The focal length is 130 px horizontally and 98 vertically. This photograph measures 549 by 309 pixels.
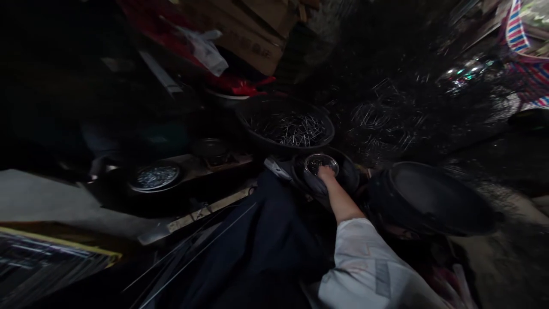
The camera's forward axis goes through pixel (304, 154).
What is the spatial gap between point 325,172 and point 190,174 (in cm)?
67.7

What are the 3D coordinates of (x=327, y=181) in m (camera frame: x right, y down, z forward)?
(0.093, 0.145, 0.536)

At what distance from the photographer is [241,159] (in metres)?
0.828

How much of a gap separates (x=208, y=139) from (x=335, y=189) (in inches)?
28.76

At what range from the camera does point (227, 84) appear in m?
0.643

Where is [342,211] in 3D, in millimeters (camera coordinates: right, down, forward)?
(112, 222, 391)

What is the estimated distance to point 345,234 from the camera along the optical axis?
0.950 ft

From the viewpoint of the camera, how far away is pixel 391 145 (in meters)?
1.043

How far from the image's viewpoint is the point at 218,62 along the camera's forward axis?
1.555 feet

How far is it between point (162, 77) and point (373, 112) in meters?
1.203

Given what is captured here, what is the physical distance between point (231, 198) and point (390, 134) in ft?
4.210

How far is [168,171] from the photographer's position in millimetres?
640

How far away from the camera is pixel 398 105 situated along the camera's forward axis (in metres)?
1.178

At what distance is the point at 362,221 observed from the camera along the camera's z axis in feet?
1.060

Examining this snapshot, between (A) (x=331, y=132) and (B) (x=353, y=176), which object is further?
(B) (x=353, y=176)

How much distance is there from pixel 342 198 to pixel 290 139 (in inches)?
15.87

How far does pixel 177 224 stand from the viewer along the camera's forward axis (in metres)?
0.656

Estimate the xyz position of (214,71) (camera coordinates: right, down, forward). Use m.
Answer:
(-0.330, -0.403, 0.494)

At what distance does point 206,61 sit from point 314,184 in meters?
0.778
